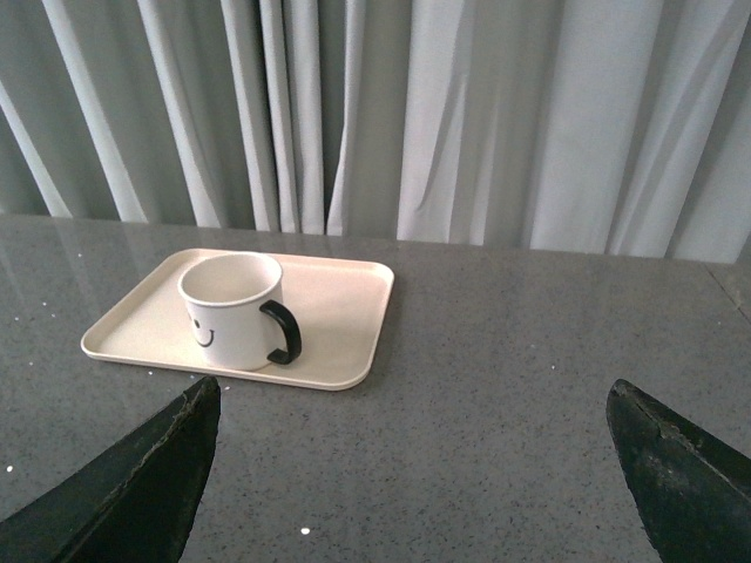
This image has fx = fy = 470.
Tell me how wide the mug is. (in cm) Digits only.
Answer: 8.6
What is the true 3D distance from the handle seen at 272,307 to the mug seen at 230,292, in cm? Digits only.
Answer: 9.0
